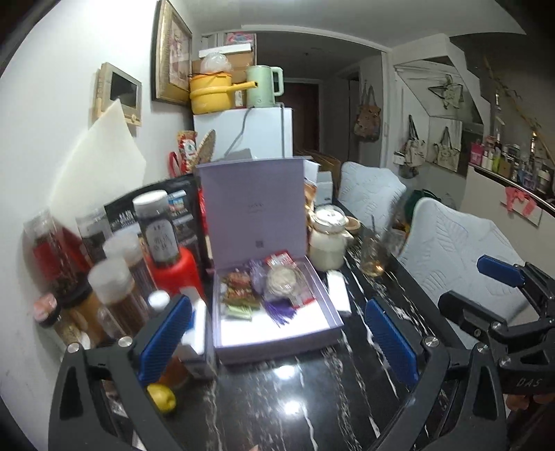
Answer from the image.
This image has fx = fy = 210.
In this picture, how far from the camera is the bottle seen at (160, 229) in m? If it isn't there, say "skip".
around 0.288 m
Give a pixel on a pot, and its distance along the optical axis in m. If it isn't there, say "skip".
(328, 239), 0.485 m
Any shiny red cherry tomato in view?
no
